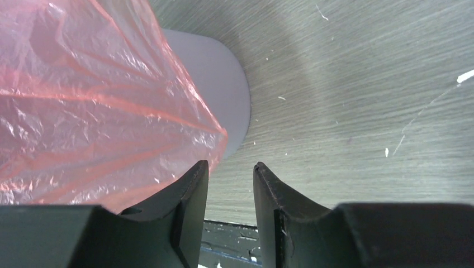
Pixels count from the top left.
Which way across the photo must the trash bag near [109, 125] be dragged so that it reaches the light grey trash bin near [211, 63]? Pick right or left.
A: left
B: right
B

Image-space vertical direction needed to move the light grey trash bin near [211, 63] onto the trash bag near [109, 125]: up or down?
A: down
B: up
A

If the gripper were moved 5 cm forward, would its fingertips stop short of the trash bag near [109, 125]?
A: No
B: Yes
A

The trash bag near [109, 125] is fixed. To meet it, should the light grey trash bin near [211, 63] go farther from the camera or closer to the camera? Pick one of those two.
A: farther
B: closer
B

